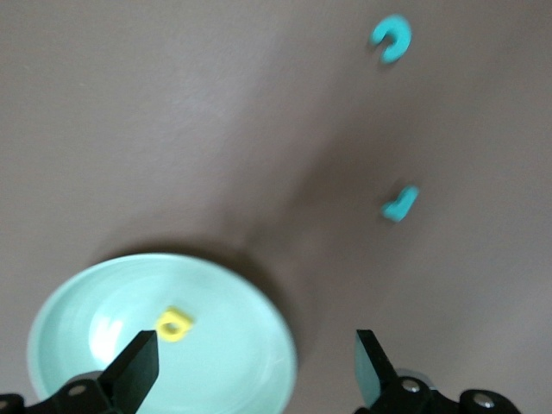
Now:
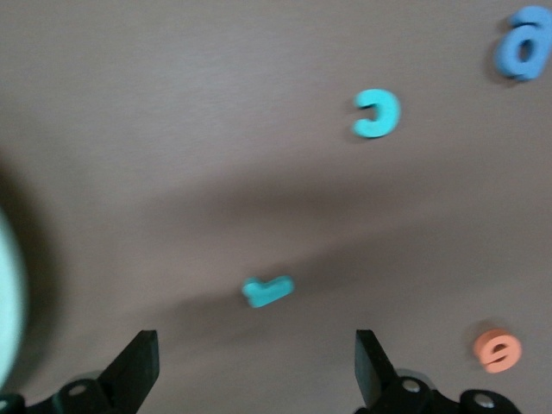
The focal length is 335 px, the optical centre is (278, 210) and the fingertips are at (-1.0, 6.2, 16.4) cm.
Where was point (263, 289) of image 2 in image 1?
[397, 205]
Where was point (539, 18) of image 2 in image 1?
out of view
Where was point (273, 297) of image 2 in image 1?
[408, 205]
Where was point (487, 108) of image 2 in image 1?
out of view
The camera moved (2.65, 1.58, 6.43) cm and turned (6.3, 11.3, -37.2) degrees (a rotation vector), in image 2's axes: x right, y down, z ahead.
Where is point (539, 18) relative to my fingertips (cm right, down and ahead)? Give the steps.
Same point in image 1: out of view, so can't triangulate
Depth by eye: about 17.2 cm
Right of the camera = (x - centre x) * depth / focal length = (539 - 278) * 17.2 / 335 = 13.4 cm
Down from the camera = (y - centre y) * depth / focal length = (18 - 210) * 17.2 / 335 = -9.9 cm
Offset = (right, down, depth) - fingertips = (13.4, -9.9, 17.2) - (-1.0, 6.2, 16.4) = (14.4, -16.1, 0.8) cm
Is that point where the fingertips would close? no
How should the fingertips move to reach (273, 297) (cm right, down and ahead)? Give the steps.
Same point in image 1: (408, 205)
Lens distortion: small
Corrected for the turn = (408, 205) rotated by (-6.3, -11.3, 37.2) degrees = (309, 296)
Shift in x = 309 - 273 = 36 px
Pixels from centre = 309 - 278 = 31 px
Depth = (focal length * move right - pixels from centre * move ahead) / shift = (335 * 2.65 - 31 * 6.43) / 36 = (887.75 - 199.33) / 36 = 688.42 / 36 = 19.1 cm
Right of the camera = (x - centre x) * depth / focal length = (273 - 278) * 19.1 / 335 = -0.3 cm
Down from the camera = (y - centre y) * depth / focal length = (297 - 210) * 19.1 / 335 = 5.0 cm
Offset = (right, down, depth) - fingertips = (-0.3, 5.0, 19.1) - (-1.0, 6.2, 16.4) = (0.7, -1.2, 2.7) cm
Is that point where the fingertips would close? no
